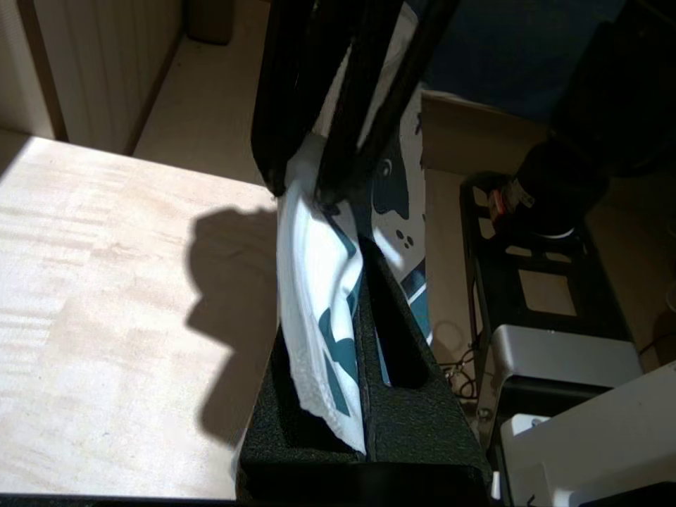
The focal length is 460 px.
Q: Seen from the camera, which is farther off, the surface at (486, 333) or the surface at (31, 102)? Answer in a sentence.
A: Of the surface at (486, 333) and the surface at (31, 102), the more remote from the camera is the surface at (486, 333).
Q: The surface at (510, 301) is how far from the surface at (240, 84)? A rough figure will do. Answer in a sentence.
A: As the crow flies, the surface at (240, 84) to the surface at (510, 301) is 1617 millimeters.
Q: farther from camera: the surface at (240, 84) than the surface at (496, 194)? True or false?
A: True.
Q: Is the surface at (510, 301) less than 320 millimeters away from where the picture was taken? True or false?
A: False.
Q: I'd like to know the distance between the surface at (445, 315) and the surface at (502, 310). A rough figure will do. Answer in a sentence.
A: Taking depth into account, the surface at (445, 315) and the surface at (502, 310) are 876 millimeters apart.
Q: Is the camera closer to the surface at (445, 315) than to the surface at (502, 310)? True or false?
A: False.
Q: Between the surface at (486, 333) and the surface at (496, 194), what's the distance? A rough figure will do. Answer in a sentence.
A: The vector from the surface at (486, 333) to the surface at (496, 194) has a length of 165 millimeters.
